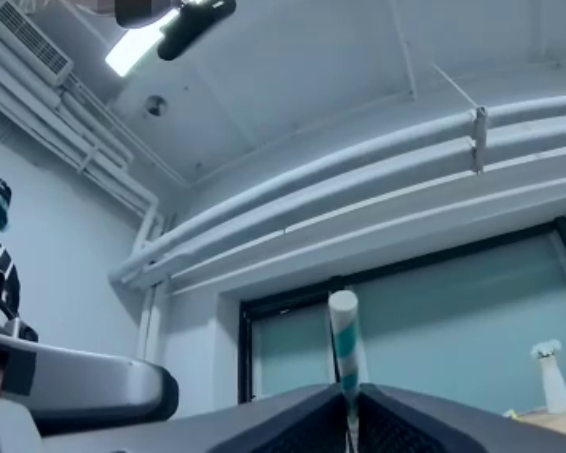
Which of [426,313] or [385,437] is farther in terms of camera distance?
[426,313]

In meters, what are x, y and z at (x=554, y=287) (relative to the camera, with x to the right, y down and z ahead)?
(1.596, 0.310, 0.806)

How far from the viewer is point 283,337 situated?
1.74 m

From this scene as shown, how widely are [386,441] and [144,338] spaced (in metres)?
2.37

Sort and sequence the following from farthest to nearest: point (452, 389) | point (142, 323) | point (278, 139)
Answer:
point (278, 139) → point (142, 323) → point (452, 389)

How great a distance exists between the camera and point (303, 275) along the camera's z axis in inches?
64.72

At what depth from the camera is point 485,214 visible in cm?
104.2

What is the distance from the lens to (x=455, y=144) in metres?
1.00

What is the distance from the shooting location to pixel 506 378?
0.76 metres

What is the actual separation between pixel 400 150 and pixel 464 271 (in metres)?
0.92

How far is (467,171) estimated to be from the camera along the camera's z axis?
1037 millimetres

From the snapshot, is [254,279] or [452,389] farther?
[254,279]

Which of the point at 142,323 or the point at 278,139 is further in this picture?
the point at 278,139

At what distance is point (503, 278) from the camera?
1.04 m

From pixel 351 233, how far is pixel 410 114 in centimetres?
112.0

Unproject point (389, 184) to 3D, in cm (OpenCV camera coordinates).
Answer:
(55.1, -24.1, 119.0)

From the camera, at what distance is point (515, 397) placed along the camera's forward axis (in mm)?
667

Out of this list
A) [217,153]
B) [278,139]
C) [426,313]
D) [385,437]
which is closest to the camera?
[385,437]

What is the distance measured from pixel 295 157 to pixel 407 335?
5.489 feet

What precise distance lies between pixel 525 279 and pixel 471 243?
0.44 meters

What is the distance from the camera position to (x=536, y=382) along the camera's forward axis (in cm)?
63.4

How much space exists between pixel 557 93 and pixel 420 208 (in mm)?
1618

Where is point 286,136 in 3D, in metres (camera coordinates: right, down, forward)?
(0.006, -0.879, 2.378)
